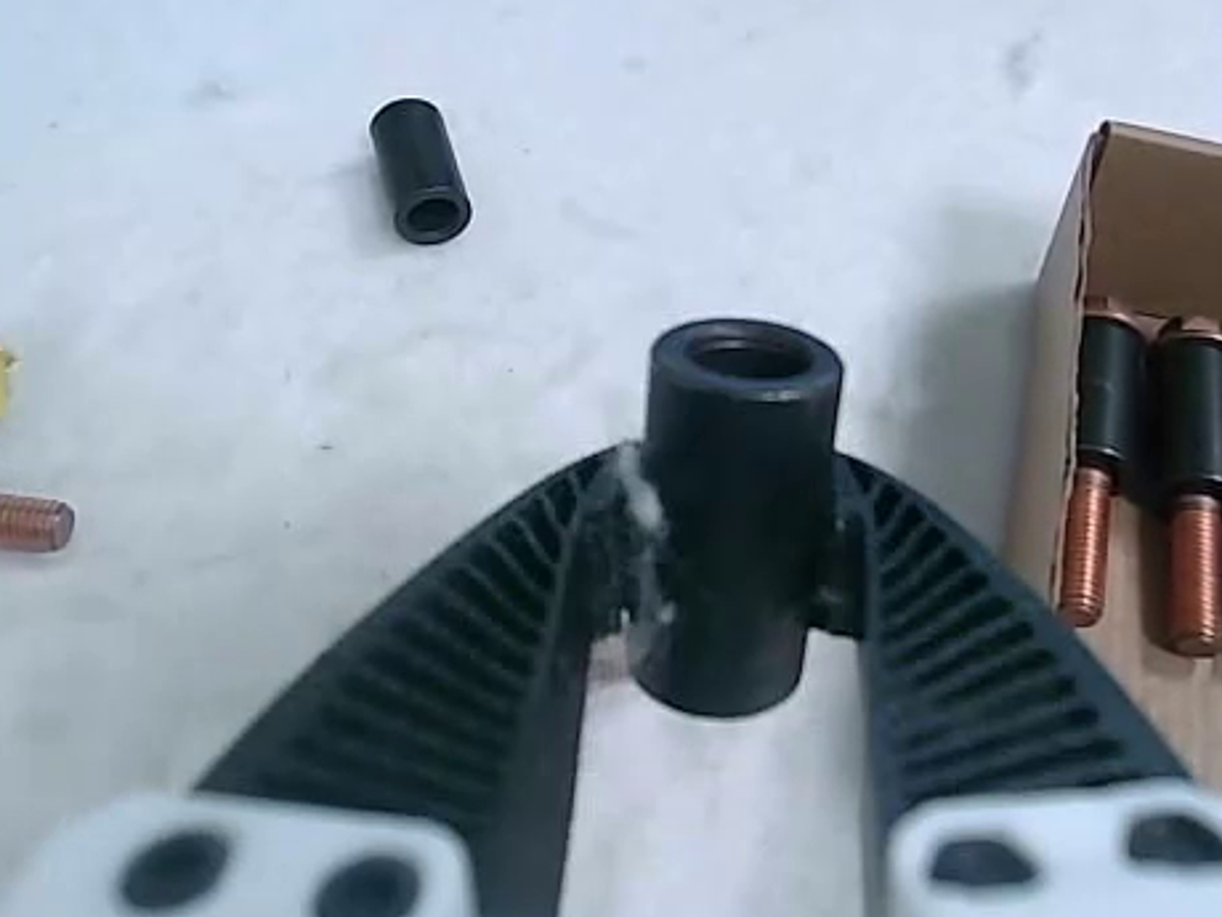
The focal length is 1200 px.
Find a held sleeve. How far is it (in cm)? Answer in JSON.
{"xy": [745, 405], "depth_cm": 12.0}
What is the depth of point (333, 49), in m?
0.322
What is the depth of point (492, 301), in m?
0.271
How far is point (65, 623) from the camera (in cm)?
21.4
